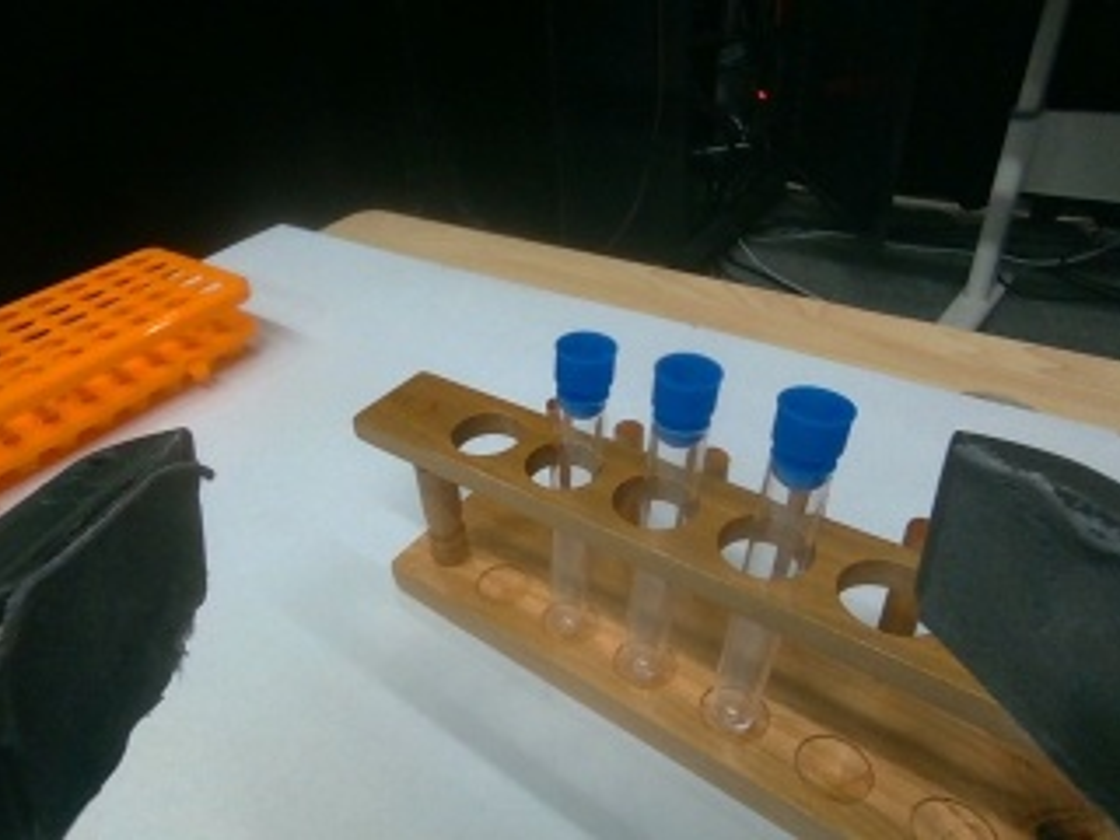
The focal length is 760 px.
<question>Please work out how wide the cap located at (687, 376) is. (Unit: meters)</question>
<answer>0.015 meters or so.</answer>
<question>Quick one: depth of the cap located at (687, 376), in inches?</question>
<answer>7.1 inches.</answer>
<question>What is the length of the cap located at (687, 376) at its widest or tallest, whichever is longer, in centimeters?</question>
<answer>Probably 2.2 centimeters.</answer>
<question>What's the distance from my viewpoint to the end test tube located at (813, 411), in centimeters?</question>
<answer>The end test tube located at (813, 411) sits about 16.3 centimeters away.</answer>
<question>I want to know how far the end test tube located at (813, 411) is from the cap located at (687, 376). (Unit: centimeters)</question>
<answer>About 3.0 centimeters.</answer>
